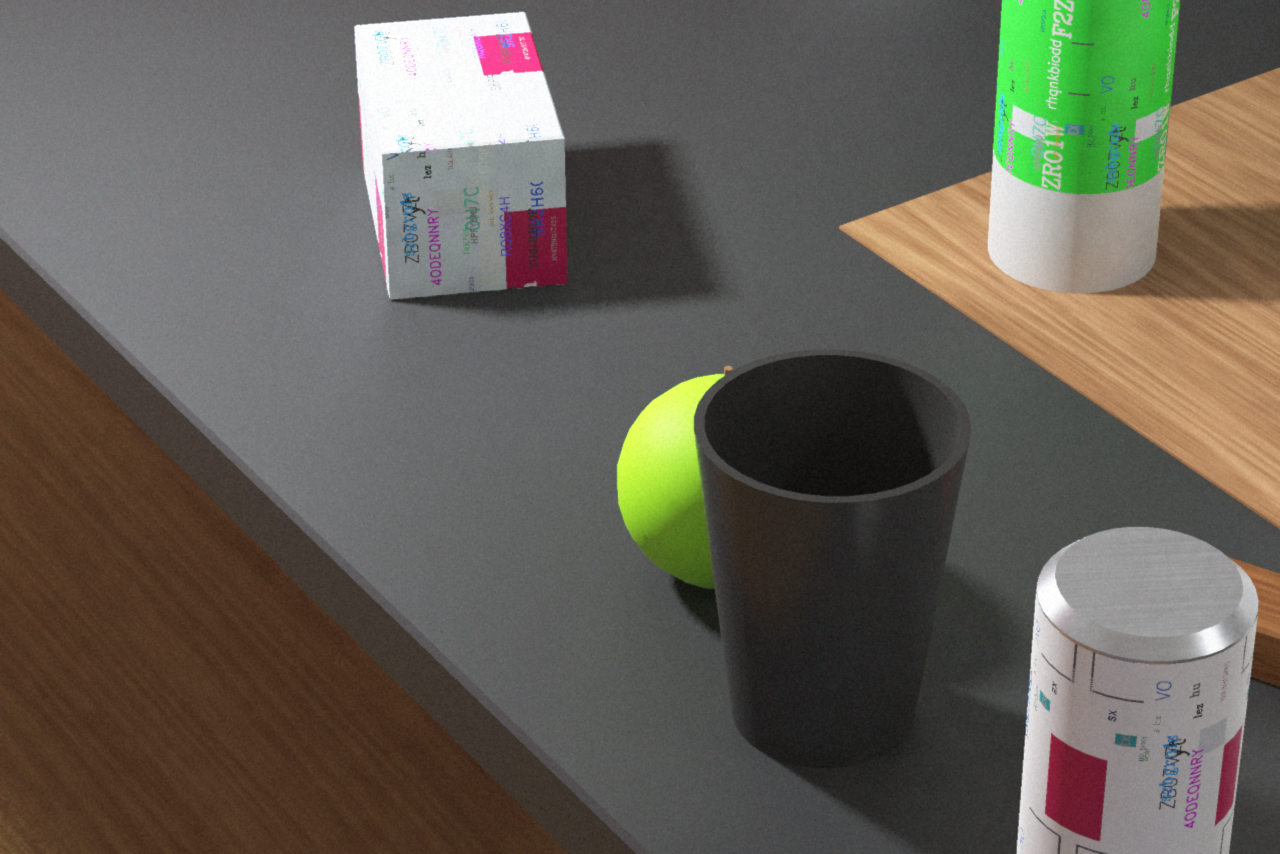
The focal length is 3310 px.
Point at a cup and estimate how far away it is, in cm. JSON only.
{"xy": [828, 562], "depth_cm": 89.8}
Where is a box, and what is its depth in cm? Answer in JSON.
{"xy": [461, 156], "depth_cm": 113.7}
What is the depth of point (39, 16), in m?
1.35
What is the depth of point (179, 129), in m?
1.27
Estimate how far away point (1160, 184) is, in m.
1.16
